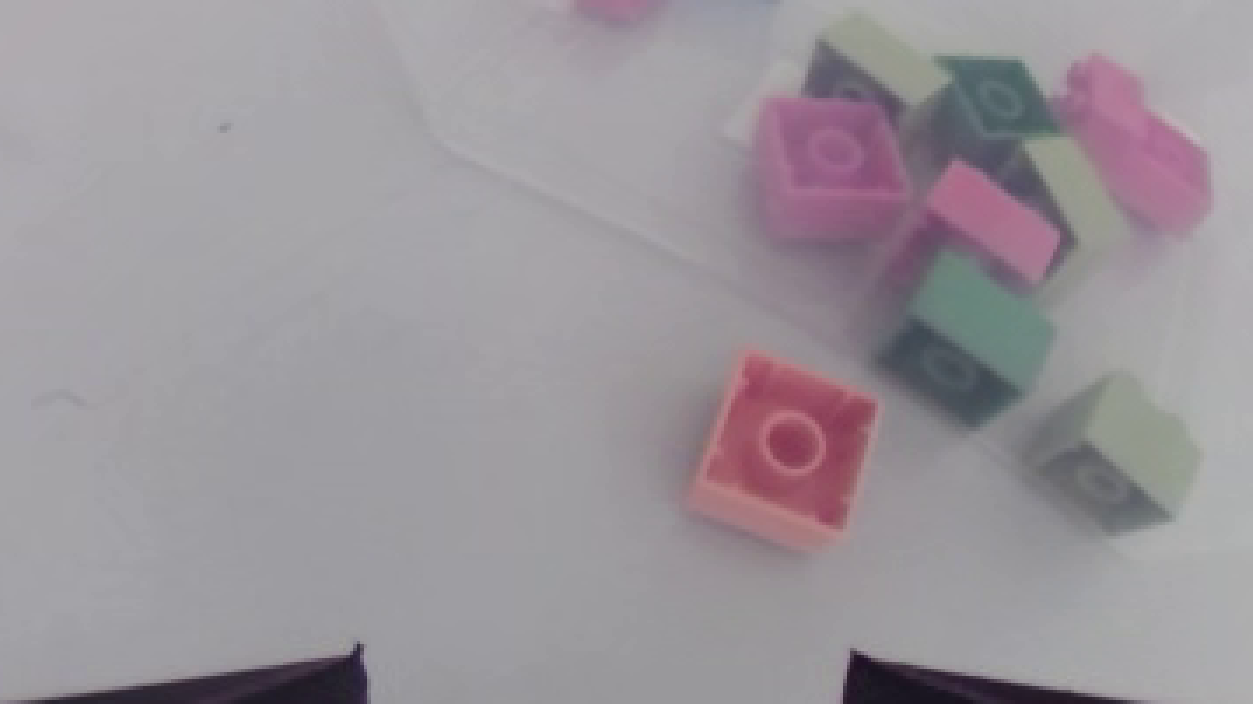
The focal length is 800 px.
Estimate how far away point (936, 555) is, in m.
0.172
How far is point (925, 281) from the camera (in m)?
0.156
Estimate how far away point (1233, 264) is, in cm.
20.7
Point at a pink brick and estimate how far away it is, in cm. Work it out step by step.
Pixel: (792, 439)
Opposite edges: (714, 427), (858, 481)
Size in pixels = √((858 - 714)² + (481 - 427)²) = 154 px
Actual size ≈ 3.1 cm
Distance from the camera = focal length × actual size / size in pixels = 800 × 3.1 / 154 = 16.1 cm
